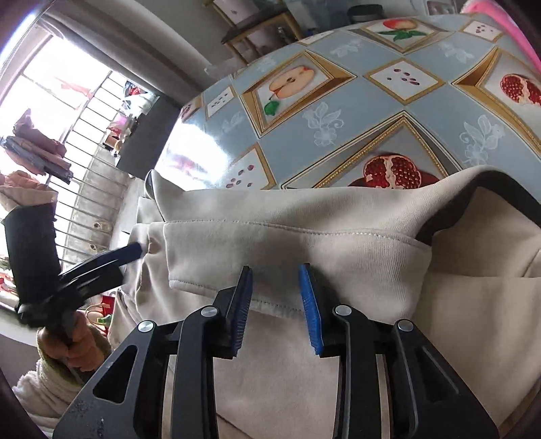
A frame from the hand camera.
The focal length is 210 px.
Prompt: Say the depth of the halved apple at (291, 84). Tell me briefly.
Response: About 8.7 in.

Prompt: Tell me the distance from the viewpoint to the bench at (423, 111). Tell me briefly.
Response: Maybe 4.7 in.

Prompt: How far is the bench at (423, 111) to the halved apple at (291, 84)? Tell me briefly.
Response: Roughly 6.5 in in a straight line.

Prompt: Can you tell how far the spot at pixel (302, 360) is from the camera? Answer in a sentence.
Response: The spot at pixel (302, 360) sits about 4.4 in away.

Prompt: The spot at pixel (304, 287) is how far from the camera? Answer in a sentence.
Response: Its depth is about 4.0 in.

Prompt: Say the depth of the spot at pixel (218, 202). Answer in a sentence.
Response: The spot at pixel (218, 202) sits about 6.0 in away.

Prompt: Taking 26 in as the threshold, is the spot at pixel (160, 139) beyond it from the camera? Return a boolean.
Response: True

